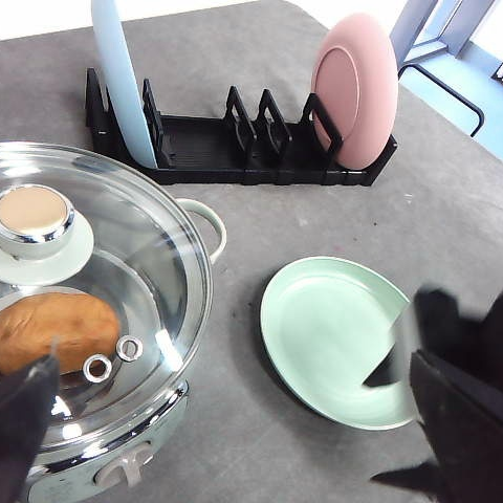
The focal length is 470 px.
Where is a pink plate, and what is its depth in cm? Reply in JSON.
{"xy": [358, 88], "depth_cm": 58.0}
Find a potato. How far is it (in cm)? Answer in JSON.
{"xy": [50, 331], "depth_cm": 34.1}
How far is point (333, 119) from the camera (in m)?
0.65
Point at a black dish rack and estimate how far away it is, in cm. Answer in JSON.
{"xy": [227, 158], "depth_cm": 66.2}
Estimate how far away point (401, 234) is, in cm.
67.2
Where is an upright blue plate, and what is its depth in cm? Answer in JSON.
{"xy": [117, 72], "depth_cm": 45.0}
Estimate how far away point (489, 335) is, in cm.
26.4
